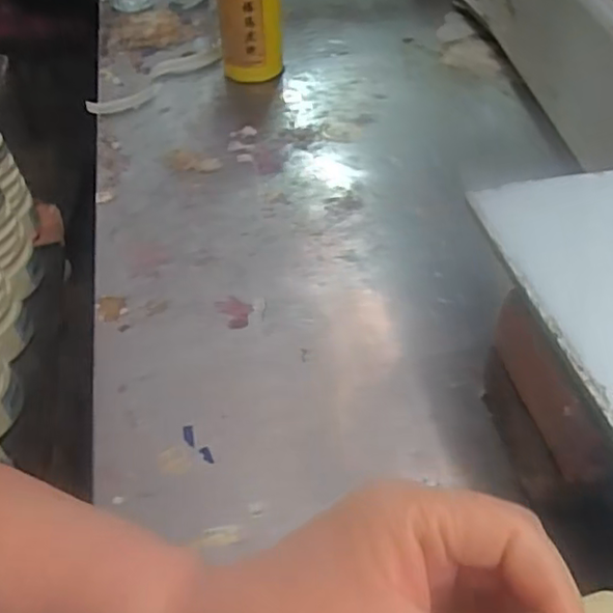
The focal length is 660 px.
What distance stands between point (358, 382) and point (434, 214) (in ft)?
0.740

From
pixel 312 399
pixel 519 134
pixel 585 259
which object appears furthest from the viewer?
pixel 519 134

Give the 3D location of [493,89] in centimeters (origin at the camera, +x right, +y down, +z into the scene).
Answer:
(23.7, -27.7, 85.3)

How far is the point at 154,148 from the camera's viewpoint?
2.446 feet

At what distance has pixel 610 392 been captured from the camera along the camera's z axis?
364 millimetres

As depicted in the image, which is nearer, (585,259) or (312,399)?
(585,259)

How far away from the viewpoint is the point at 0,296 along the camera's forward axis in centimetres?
79.0

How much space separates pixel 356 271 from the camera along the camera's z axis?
612 millimetres

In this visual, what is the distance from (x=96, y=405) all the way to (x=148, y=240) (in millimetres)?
192

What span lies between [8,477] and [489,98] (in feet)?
2.389

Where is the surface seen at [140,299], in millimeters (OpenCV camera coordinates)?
(-147, -7, 579)

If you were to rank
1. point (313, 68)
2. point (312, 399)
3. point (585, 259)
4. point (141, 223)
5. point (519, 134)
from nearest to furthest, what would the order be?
point (585, 259) < point (312, 399) < point (141, 223) < point (519, 134) < point (313, 68)

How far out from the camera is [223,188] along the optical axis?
0.693 meters

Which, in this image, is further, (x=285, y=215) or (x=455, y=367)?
(x=285, y=215)

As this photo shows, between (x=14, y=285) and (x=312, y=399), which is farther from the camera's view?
(x=14, y=285)

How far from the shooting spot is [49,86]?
160.8cm

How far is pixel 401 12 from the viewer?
0.987 metres

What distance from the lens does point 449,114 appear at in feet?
2.669

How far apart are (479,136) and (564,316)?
412mm

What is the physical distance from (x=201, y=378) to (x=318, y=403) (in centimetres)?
9.5

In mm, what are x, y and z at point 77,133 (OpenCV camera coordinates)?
(-596, -450, 1675)

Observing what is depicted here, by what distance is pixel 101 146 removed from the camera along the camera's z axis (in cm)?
73.2

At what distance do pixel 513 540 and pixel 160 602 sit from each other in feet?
0.391
